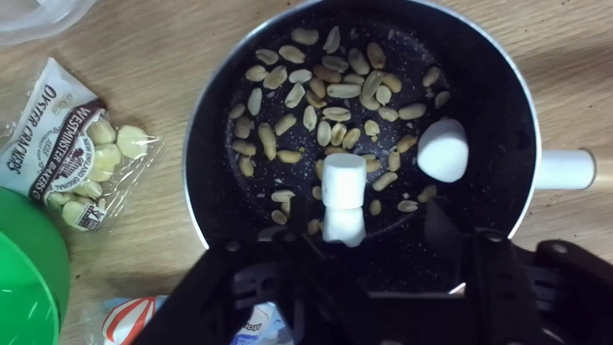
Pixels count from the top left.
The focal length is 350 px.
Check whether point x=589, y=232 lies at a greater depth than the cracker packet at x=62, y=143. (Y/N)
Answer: Y.
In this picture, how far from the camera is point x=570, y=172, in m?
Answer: 0.162 m.
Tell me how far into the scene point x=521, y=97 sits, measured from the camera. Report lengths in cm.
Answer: 14.1 cm.
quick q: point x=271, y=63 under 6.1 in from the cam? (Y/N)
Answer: N.
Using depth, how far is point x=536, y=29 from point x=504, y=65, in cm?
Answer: 9.9 cm.
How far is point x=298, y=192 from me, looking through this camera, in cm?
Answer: 24.0 cm.
